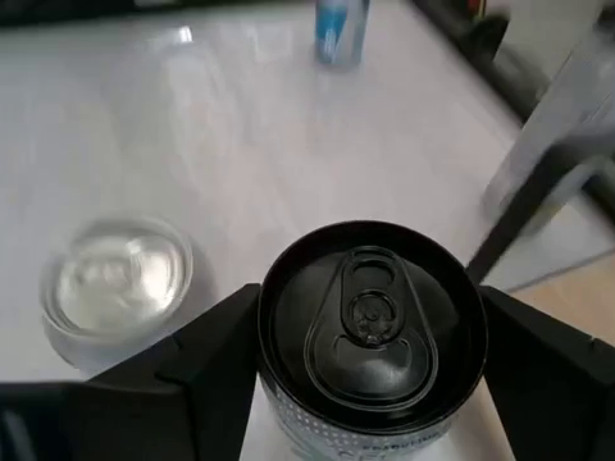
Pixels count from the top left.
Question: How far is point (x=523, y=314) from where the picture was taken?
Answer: approximately 84mm

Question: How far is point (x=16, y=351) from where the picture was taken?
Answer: approximately 273mm

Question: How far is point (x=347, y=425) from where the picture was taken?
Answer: approximately 82mm

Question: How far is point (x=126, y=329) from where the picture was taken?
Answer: approximately 158mm

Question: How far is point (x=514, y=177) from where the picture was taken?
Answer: approximately 298mm

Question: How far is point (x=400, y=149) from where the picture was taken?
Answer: approximately 405mm

